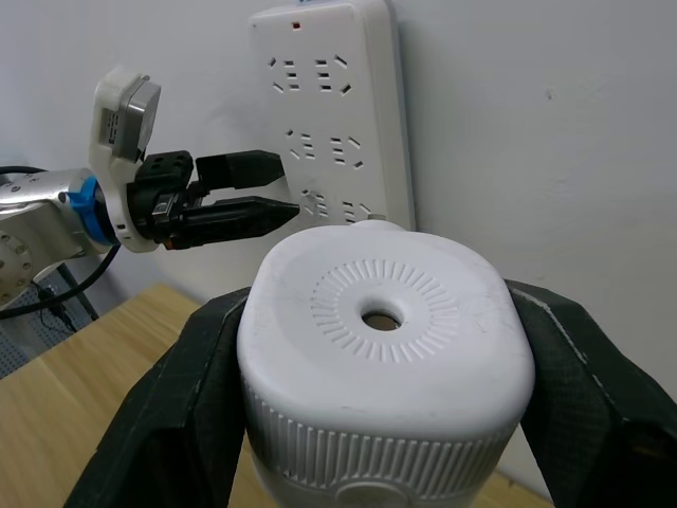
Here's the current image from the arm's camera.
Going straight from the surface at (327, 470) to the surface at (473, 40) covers 193 mm.
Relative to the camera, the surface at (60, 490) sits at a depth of 389 mm.
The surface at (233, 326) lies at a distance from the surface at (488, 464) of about 52 mm.
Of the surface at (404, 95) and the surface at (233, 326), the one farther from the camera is the surface at (404, 95).
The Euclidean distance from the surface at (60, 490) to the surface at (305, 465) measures 451 mm.
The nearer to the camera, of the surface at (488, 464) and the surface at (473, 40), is the surface at (488, 464).
